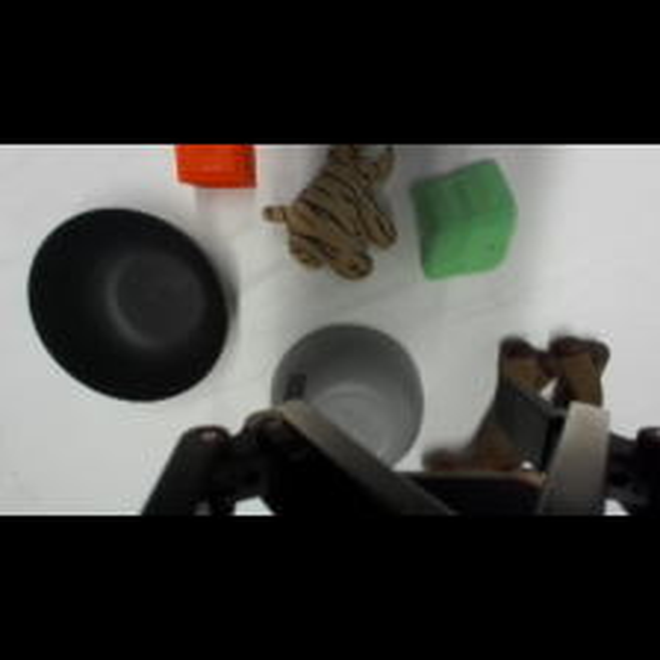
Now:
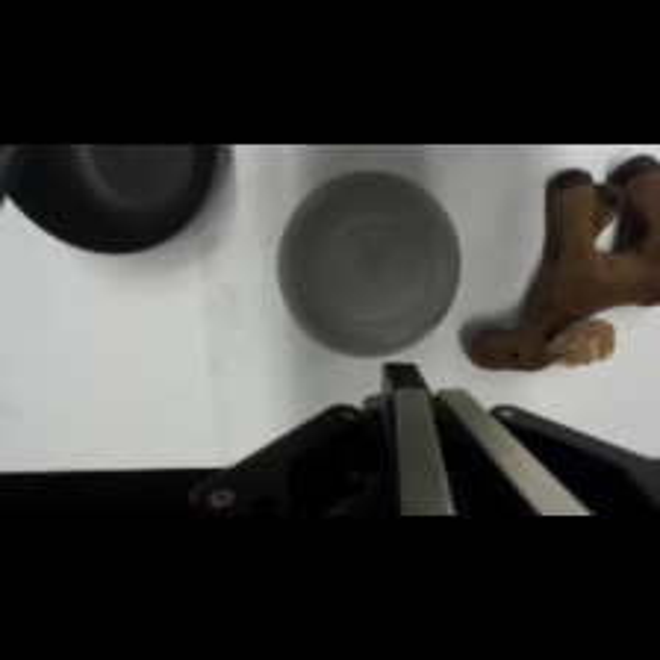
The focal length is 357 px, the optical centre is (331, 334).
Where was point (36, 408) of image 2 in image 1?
[52, 490]
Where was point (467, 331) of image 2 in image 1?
[428, 458]
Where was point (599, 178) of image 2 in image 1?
[543, 345]
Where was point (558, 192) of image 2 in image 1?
[507, 359]
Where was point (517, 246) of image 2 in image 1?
[473, 390]
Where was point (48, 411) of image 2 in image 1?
[62, 493]
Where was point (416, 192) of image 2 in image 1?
[390, 354]
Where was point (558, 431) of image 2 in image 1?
on the gripper
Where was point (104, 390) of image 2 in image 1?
[113, 480]
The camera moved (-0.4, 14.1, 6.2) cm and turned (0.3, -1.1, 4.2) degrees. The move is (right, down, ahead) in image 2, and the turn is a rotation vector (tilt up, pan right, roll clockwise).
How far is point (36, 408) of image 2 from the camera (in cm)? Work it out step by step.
In image 1: (52, 490)
Lens distortion: small
Corrected for the turn = (52, 490) rotated by (-0.3, 1.1, -4.2) degrees = (74, 510)
Parallax in y = 510 - 408 = 102 px
Pixels from centre = 510 - 334 = 176 px
Depth = (focal length * move down - pixels from centre * move ahead) / parallax = (357 * 14.1 - 176 * 6.2) / 102 = (5033.7 - 1091.2) / 102 = 3942.5 / 102 = 38.7 cm
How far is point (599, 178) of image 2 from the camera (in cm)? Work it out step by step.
In image 1: (543, 345)
Lens distortion: small
Corrected for the turn = (543, 345) rotated by (-0.3, 1.1, -4.2) degrees = (553, 331)
Parallax in y = 331 - 178 = 153 px
Pixels from centre = 331 - 334 = -3 px
Depth = (focal length * move down - pixels from centre * move ahead) / parallax = (357 * 14.1 - (-3) * 6.2) / 153 = (5033.7 - (-18.6)) / 153 = 5052.3 / 153 = 33.0 cm
